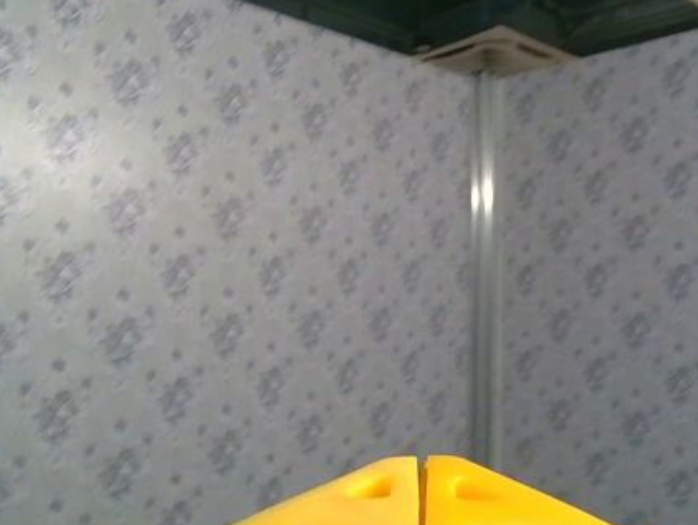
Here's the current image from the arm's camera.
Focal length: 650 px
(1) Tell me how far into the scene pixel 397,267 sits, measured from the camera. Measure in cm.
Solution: 90.7 centimeters
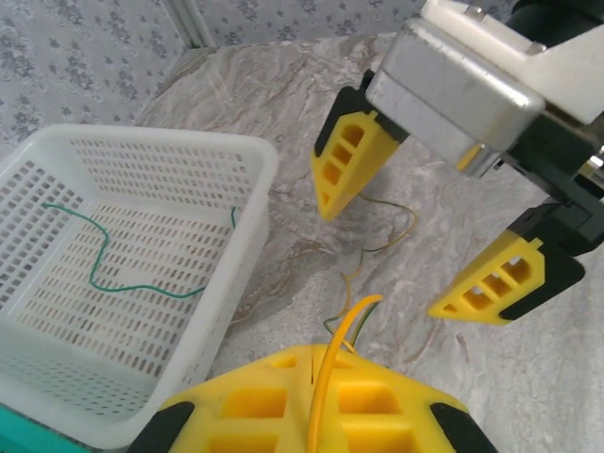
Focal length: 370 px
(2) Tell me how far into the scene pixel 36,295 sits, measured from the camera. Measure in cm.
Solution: 43.4 centimeters
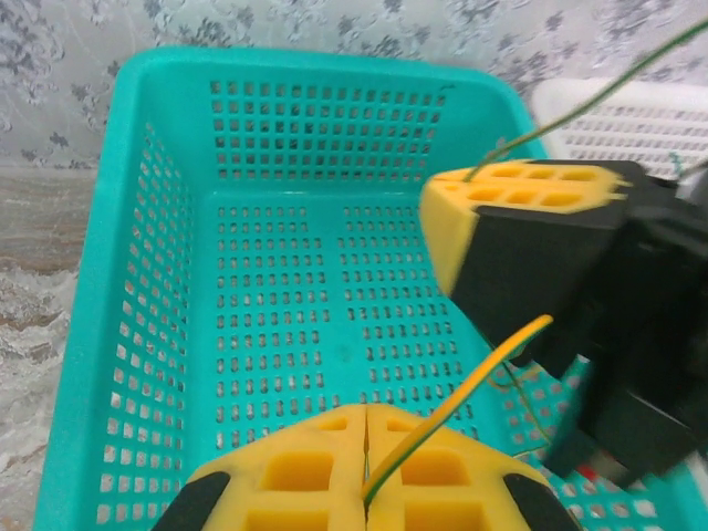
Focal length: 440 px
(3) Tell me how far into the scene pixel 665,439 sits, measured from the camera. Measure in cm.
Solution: 9.6 centimeters
